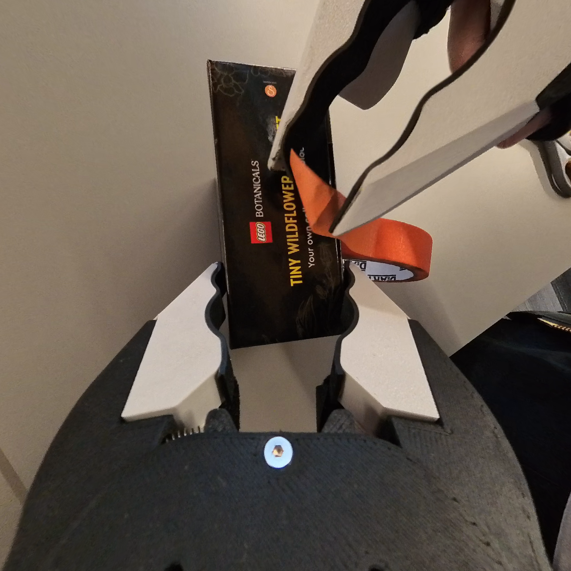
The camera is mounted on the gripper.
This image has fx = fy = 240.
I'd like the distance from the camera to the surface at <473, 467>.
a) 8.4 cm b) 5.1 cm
b)
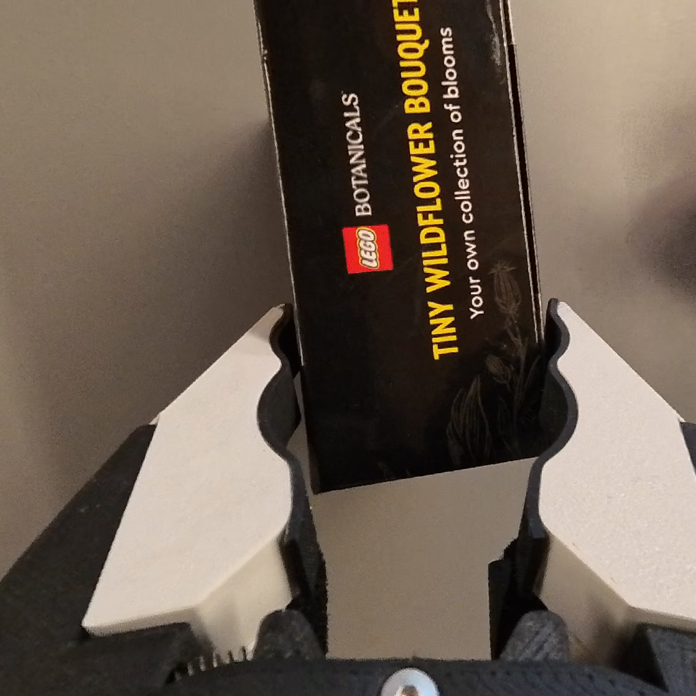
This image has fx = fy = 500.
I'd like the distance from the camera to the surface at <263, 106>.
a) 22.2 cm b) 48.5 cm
a)
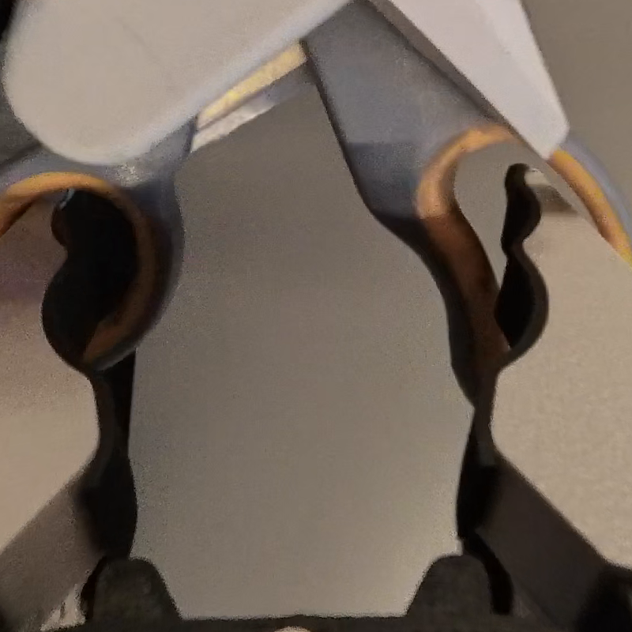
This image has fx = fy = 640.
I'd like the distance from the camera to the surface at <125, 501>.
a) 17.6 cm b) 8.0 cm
b)
